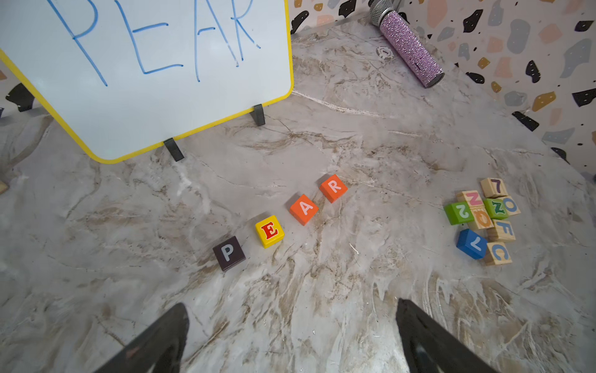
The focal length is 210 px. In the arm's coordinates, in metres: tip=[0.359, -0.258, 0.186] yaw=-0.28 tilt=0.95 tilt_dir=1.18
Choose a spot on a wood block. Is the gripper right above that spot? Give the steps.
Wood block: pixel (303, 210)
Where the gripper would land: (273, 310)
Offset right in the picture: about 0.035 m
Offset up in the picture: about 0.113 m
Picture right, in the arm's axes = (cos(yaw), sin(yaw)) = (cos(-0.28), sin(-0.28)) = (0.961, -0.276)
Picture up, in the arm's axes = (-sin(yaw), cos(yaw)) = (0.276, 0.961)
Move = offset right * picture right + offset up * picture up = 0.035 * (0.961, -0.276) + 0.113 * (0.276, 0.961) = (0.065, 0.099) m
Goal = tip + move = (0.359, -0.258) + (0.065, 0.099) = (0.424, -0.159) m
Length of the move = sqrt(0.065^2 + 0.099^2) = 0.118 m
Lined up (within 0.02 m)? 0.118 >= 0.02, so no
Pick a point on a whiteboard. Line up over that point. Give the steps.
Whiteboard: pixel (139, 71)
Where the gripper would land: (273, 310)
Offset right in the picture: about -0.166 m
Offset up in the picture: about 0.228 m
Picture right, in the arm's axes = (cos(yaw), sin(yaw)) = (cos(-0.28), sin(-0.28)) = (0.961, -0.276)
Picture up, in the arm's axes = (-sin(yaw), cos(yaw)) = (0.276, 0.961)
Move = offset right * picture right + offset up * picture up = -0.166 * (0.961, -0.276) + 0.228 * (0.276, 0.961) = (-0.097, 0.265) m
Goal = tip + move = (0.359, -0.258) + (-0.097, 0.265) = (0.262, 0.007) m
Length of the move = sqrt((-0.097)^2 + 0.265^2) = 0.282 m
Lined up before the move (within 0.02 m)? 0.282 >= 0.02, so no
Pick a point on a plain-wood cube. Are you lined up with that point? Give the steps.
Plain-wood cube: pixel (497, 257)
Where the gripper would land: (273, 310)
Offset right in the picture: about 0.320 m
Offset up in the picture: about 0.061 m
Picture right, in the arm's axes = (cos(yaw), sin(yaw)) = (cos(-0.28), sin(-0.28)) = (0.961, -0.276)
Picture up, in the arm's axes = (-sin(yaw), cos(yaw)) = (0.276, 0.961)
Move = offset right * picture right + offset up * picture up = 0.320 * (0.961, -0.276) + 0.061 * (0.276, 0.961) = (0.324, -0.030) m
Goal = tip + move = (0.359, -0.258) + (0.324, -0.030) = (0.683, -0.288) m
Length of the move = sqrt(0.324^2 + (-0.030)^2) = 0.325 m
Lined up (within 0.02 m)? 0.325 >= 0.02, so no
